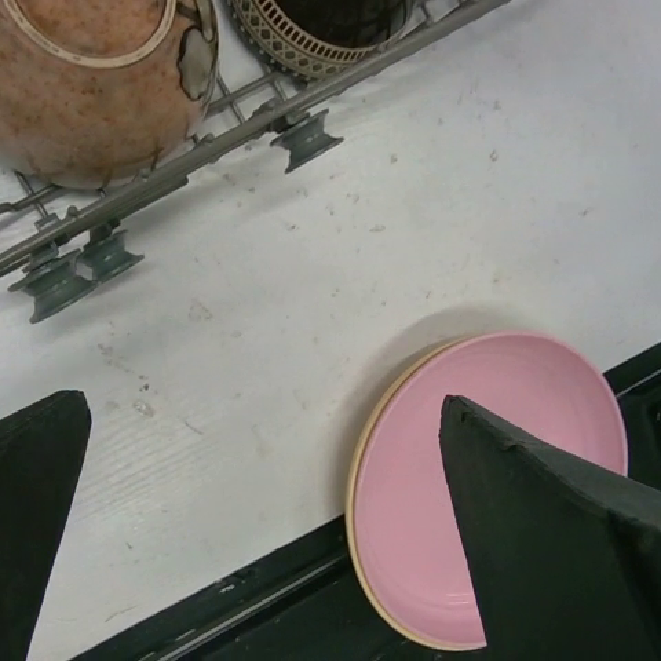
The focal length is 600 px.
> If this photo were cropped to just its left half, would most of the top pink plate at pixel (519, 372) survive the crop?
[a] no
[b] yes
a
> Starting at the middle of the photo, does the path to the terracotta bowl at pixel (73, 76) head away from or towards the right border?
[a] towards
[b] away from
b
